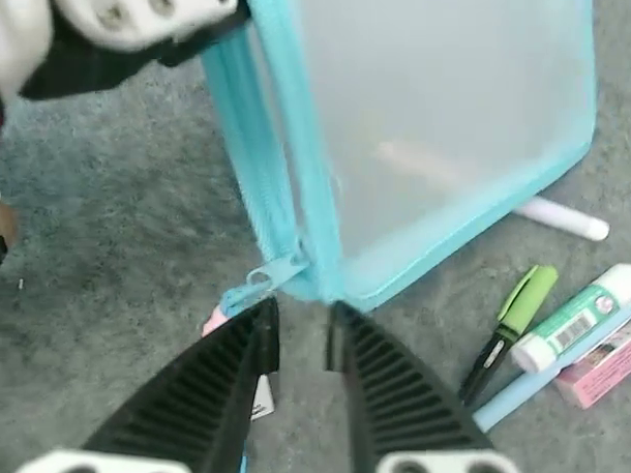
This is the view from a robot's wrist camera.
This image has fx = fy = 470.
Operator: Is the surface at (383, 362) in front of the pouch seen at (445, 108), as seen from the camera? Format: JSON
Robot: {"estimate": true}
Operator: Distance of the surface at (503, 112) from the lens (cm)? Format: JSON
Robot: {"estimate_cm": 22.1}
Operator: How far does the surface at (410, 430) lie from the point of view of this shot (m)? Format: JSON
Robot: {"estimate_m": 0.084}
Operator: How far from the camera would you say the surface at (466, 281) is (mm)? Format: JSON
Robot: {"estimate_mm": 250}
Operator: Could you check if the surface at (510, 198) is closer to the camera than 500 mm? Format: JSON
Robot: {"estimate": true}
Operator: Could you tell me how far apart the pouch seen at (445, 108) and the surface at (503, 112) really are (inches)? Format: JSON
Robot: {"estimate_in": 1.6}
